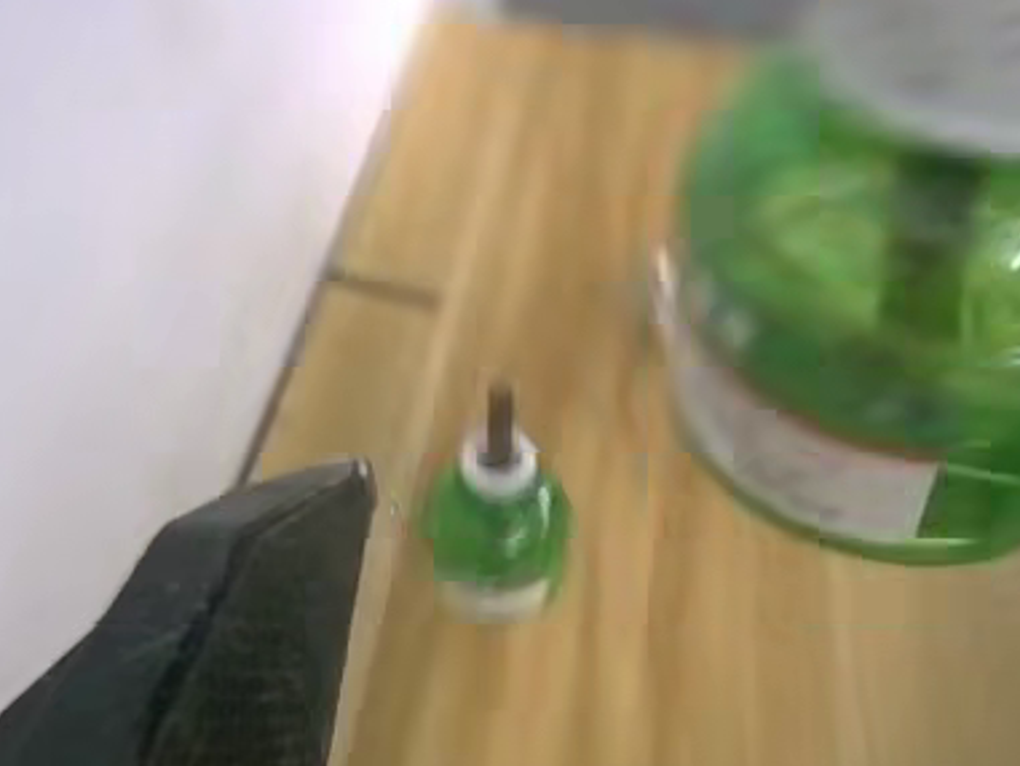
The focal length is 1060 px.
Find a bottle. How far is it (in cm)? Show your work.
Position in the image: (496, 518)
Edges: (429, 545), (555, 479)
Apparent size = √((555 - 429)² + (545 - 479)²) = 142 px
True size ≈ 4.1 cm
Distance from the camera = focal length · true size / apparent size = 1060 · 4.1 / 142 = 30.6 cm
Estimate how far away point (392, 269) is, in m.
0.420
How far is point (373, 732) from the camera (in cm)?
29.3
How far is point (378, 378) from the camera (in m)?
0.381
